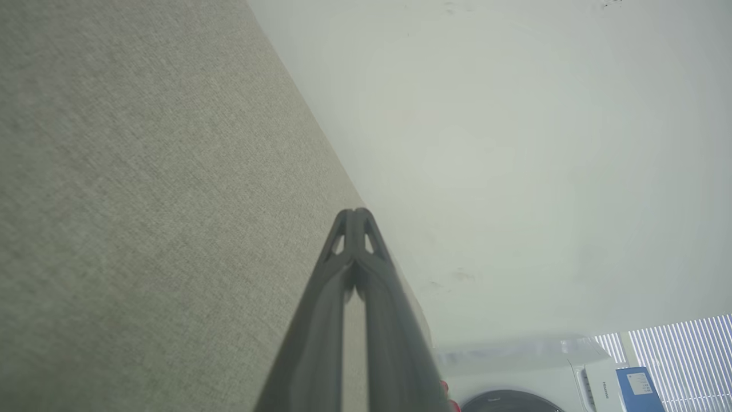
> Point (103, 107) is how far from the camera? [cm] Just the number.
14.6
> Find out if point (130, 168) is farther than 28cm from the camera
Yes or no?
No
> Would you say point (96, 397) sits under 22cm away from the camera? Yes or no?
Yes
